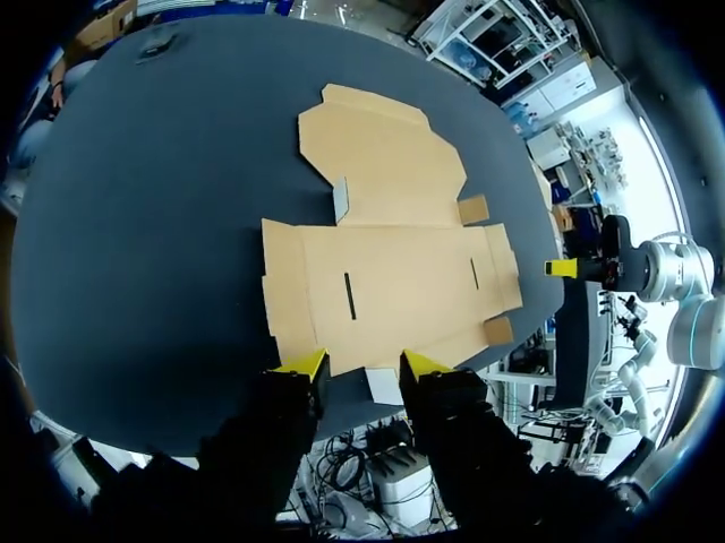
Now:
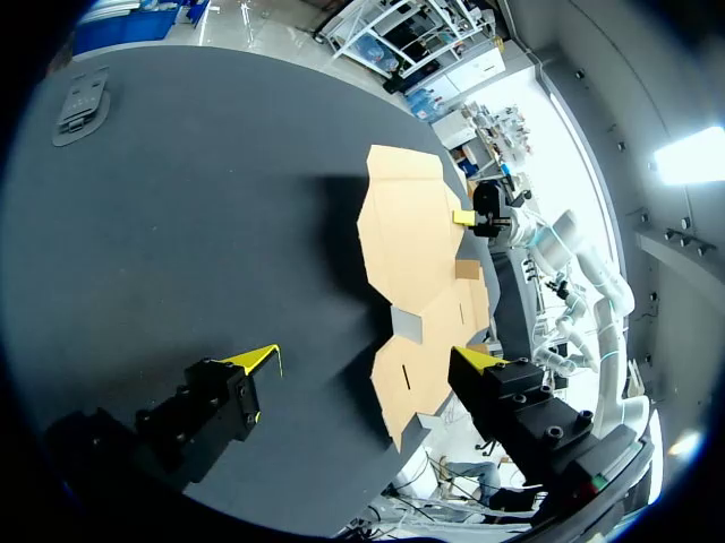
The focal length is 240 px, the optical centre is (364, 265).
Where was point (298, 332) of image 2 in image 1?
[241, 181]
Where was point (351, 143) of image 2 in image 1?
[380, 80]
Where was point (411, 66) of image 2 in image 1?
[504, 76]
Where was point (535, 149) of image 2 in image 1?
[626, 180]
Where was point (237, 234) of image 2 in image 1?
[230, 108]
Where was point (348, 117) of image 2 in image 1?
[385, 65]
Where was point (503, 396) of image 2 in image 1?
on the gripper
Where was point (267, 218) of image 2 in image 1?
[261, 103]
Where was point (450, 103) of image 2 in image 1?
[545, 121]
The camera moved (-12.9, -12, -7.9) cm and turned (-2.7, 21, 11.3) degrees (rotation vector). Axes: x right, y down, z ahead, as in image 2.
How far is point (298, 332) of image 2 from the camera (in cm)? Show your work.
In image 1: (241, 181)
Lens distortion: too large to triangulate
Depth ≈ 21.4 cm
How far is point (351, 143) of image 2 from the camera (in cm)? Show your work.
In image 1: (380, 80)
Lens distortion: too large to triangulate
Depth ≈ 36.5 cm
